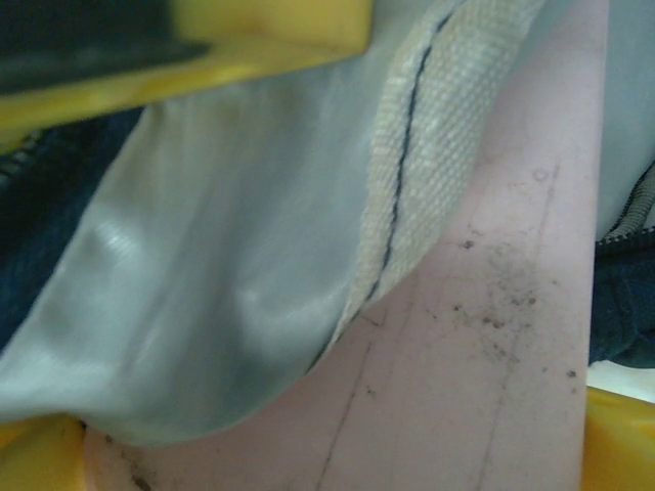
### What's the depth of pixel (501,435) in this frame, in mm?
72 mm from the camera.

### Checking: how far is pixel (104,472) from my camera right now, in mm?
76 mm from the camera.

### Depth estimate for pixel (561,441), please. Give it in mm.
It's roughly 71 mm from the lens.

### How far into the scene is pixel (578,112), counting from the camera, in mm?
Close to 81 mm.

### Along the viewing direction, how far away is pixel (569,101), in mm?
It's 81 mm away.

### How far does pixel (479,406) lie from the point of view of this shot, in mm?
It's roughly 73 mm from the lens.

